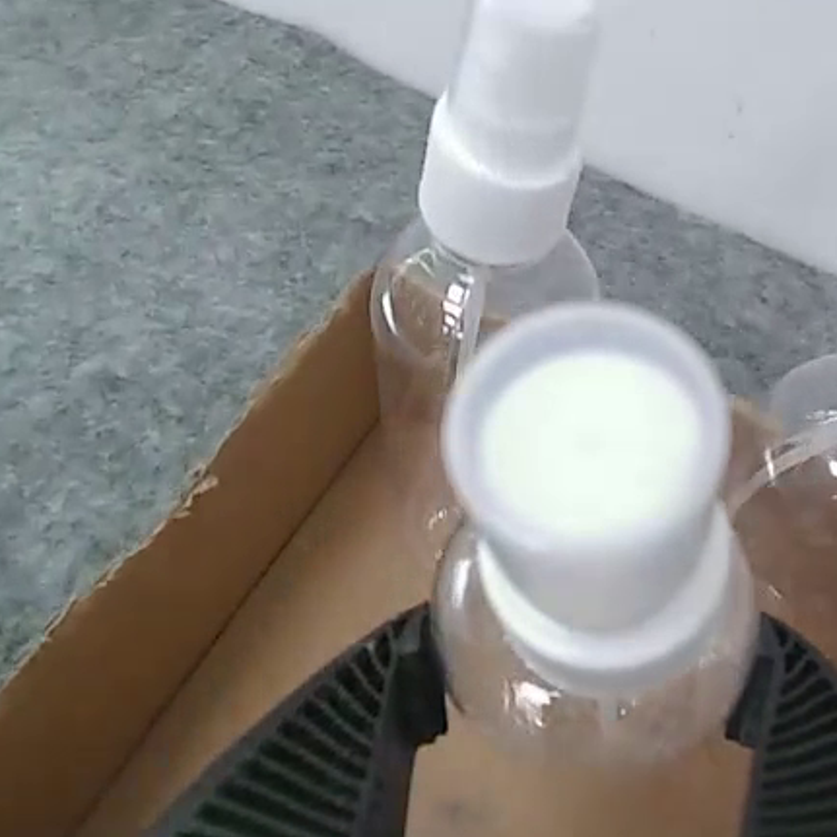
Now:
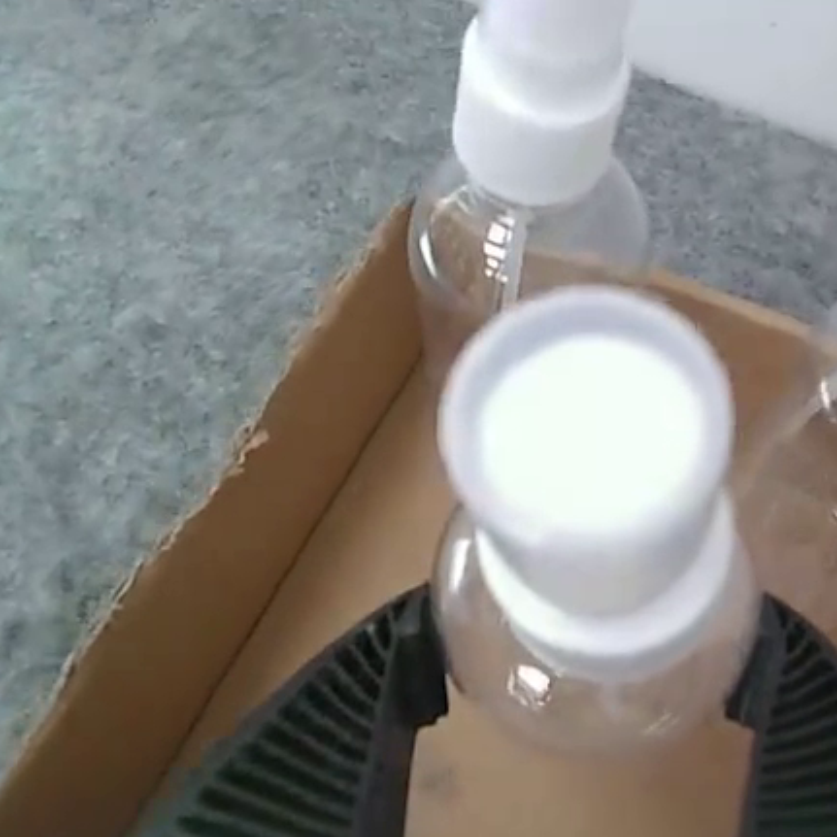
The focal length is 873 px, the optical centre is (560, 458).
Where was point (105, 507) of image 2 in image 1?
[45, 553]
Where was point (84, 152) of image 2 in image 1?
[62, 212]
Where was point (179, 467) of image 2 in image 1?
[125, 516]
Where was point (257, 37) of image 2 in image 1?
[241, 119]
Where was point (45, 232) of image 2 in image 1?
[15, 283]
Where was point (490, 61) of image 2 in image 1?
[456, 126]
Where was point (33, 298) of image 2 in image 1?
out of view
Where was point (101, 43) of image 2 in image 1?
[89, 113]
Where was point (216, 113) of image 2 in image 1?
[196, 184]
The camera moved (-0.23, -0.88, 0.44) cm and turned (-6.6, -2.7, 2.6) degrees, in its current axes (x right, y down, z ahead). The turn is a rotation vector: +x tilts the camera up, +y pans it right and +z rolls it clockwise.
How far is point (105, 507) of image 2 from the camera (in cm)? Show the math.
Match in image 1: (45, 553)
Lens distortion: small
With the camera's turn undone = (45, 553) rotated by (6.6, 2.7, -2.6) degrees = (105, 472)
Shift in y = 472 - 507 = -35 px
Pixels from centre = 472 - 458 = 14 px
Depth = (focal length * move down - pixels from centre * move ahead) / shift = (873 * (-0.88) - 14 * 0.44) / (-35) = (-768.24 - 6.16) / (-35) = -774.4 / (-35) = 22.1 cm
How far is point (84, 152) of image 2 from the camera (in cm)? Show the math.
Match in image 1: (62, 212)
Lens distortion: small
With the camera's turn undone = (62, 212) rotated by (6.6, 2.7, -2.6) degrees = (85, 130)
Shift in y = 130 - 152 = -22 px
Pixels from centre = 130 - 458 = -328 px
Depth = (focal length * move down - pixels from centre * move ahead) / shift = (873 * (-0.88) - (-328) * 0.44) / (-22) = (-768.24 - (-144.32)) / (-22) = -623.92 / (-22) = 28.4 cm
